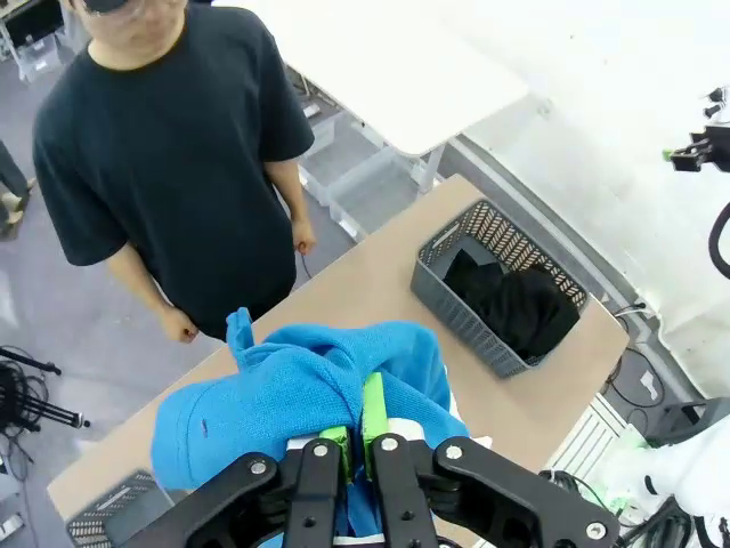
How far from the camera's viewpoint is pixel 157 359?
1.58 metres

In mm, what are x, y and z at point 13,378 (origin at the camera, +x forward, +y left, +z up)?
(1439, 1705, -501)

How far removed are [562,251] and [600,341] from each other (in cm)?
129.1

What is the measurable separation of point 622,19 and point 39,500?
3.12 meters

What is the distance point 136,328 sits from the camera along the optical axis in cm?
163.5

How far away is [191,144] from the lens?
0.54 meters

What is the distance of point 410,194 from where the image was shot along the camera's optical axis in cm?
205.2

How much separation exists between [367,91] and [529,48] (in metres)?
0.97

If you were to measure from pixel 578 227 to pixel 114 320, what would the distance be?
2313 millimetres

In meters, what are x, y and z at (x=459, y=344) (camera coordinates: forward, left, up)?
(0.794, -0.190, -0.135)

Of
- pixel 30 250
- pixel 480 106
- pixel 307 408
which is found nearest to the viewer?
pixel 307 408

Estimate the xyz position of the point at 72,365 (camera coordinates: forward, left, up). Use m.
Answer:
(1.520, 1.322, -0.411)

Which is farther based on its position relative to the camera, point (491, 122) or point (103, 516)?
point (491, 122)

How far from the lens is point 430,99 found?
1127 mm

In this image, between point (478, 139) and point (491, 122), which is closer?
point (491, 122)

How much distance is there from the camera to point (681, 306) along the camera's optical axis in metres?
1.61

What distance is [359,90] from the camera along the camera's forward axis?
1.12 meters

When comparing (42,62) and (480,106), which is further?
(42,62)

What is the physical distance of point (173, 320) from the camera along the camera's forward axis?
815 millimetres

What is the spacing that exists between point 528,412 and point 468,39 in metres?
1.78

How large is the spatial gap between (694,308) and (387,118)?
5.665 ft

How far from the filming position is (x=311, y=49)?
1201 millimetres

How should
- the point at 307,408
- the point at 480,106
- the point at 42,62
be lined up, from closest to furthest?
the point at 307,408
the point at 480,106
the point at 42,62
